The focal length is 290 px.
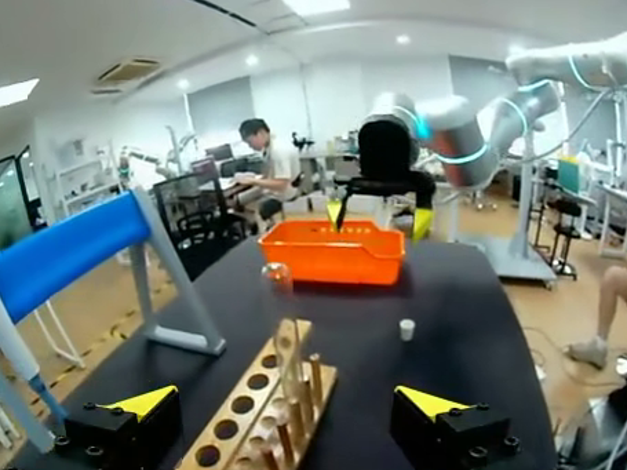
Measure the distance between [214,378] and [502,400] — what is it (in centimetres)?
39.4

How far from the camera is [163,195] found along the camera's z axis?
5.237ft

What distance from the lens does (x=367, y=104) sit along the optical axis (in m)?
4.73

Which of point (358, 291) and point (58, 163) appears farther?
point (58, 163)

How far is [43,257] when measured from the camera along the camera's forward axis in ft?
0.66

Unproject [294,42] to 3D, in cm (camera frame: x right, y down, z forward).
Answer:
(-19.4, -283.4, 358.1)

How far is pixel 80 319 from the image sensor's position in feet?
6.23

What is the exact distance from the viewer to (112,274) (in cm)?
272.5

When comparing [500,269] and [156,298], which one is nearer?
[500,269]

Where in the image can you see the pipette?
[10, 325]

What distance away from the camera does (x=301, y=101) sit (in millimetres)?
5082

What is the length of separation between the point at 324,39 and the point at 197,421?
4542 millimetres

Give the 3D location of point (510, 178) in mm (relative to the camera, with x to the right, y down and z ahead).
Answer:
(3531, -1162, 4346)

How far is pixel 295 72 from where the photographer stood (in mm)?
4897

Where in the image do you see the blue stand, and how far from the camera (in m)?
(57, 263), 0.215 m

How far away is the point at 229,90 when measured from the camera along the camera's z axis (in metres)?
5.37

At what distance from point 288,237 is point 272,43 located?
3.94 metres

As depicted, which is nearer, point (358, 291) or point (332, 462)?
point (332, 462)

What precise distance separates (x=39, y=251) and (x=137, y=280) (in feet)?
0.68
